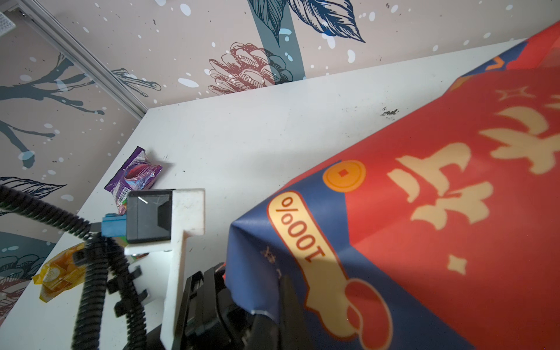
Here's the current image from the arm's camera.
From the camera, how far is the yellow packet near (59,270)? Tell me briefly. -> In this image, the depth of the yellow packet near (59,270) is roughly 32.5 cm.
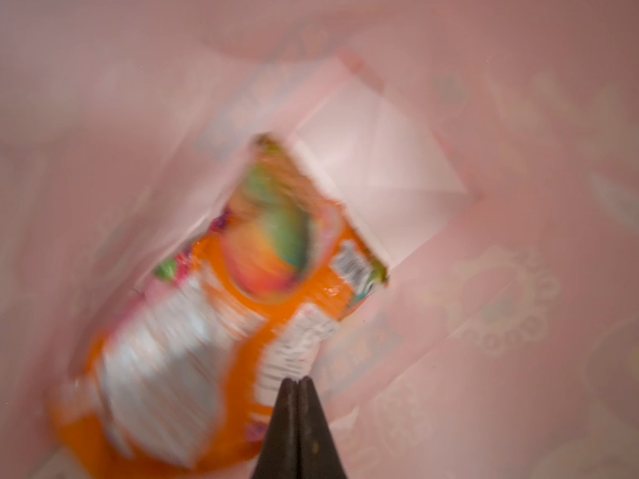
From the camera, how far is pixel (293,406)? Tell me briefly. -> In this image, the depth of pixel (293,406) is roughly 8.0 cm.
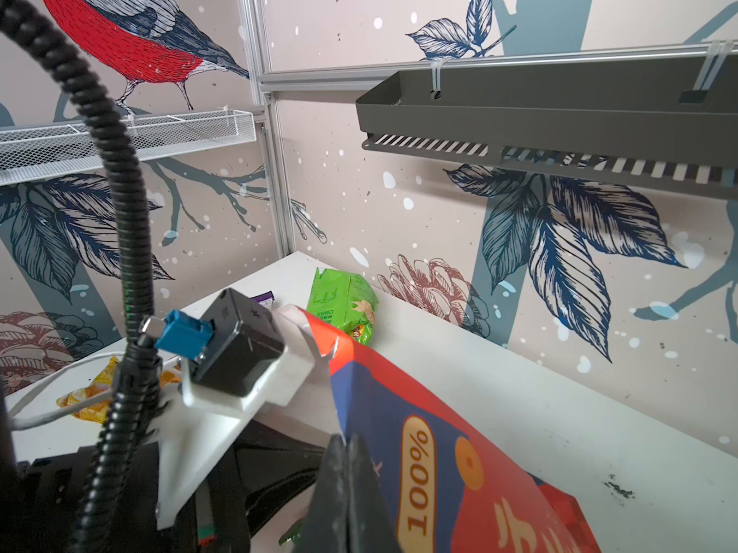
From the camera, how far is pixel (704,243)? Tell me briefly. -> In this image, the depth of pixel (704,243) is roughly 39.6 cm.
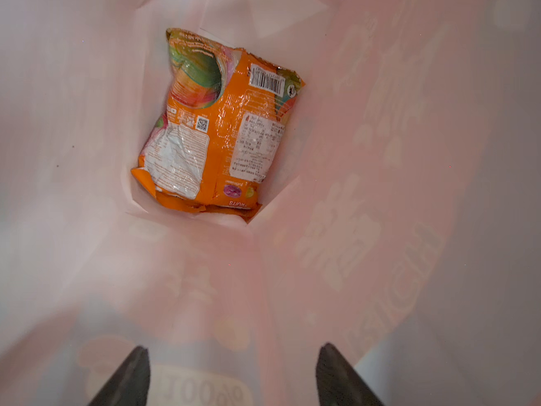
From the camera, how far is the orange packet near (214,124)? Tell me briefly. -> In this image, the depth of the orange packet near (214,124) is roughly 25.8 cm.
